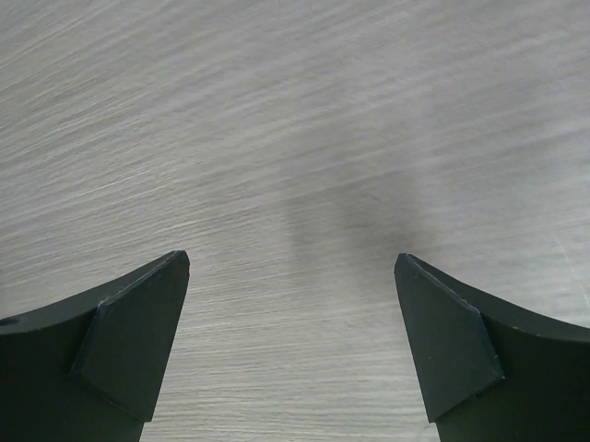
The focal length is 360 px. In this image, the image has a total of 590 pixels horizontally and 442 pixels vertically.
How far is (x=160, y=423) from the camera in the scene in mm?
300

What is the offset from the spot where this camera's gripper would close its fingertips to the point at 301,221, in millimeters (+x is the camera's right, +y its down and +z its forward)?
(7, -17, 107)

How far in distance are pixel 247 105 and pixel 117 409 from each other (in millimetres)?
225

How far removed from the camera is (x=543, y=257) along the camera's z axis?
0.205 m

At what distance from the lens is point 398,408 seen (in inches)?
9.15

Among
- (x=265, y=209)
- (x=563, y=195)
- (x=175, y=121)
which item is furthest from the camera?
(x=175, y=121)

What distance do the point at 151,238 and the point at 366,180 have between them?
18.5 cm

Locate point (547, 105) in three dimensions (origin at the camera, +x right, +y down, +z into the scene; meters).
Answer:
(0.144, -0.066, 0.205)

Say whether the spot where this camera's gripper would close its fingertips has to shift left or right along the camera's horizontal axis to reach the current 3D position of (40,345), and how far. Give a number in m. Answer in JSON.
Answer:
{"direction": "left", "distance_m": 0.044}

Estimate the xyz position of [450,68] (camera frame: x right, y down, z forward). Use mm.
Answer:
(96, -95, 223)

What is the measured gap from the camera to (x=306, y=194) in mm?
256

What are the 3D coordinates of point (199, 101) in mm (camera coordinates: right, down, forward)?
(-77, -95, 288)

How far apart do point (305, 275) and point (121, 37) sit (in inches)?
10.51

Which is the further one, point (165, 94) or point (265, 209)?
point (165, 94)

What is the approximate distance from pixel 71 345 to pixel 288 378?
0.209m

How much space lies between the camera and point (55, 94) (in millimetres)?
347

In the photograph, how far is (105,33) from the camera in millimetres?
325

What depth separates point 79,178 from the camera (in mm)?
334

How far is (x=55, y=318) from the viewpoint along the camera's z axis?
78mm

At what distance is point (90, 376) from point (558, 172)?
0.238m

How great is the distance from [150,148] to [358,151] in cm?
17.7

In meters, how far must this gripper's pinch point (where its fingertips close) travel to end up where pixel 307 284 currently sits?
0.109

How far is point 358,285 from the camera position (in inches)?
9.54

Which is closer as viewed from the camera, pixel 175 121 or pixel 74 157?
pixel 175 121

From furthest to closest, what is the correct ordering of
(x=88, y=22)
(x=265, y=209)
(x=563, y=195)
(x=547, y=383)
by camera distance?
1. (x=88, y=22)
2. (x=265, y=209)
3. (x=563, y=195)
4. (x=547, y=383)

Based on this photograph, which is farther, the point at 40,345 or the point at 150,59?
the point at 150,59

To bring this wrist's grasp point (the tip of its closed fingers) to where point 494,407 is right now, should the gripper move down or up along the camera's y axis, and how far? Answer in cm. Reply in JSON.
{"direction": "down", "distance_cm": 2.2}
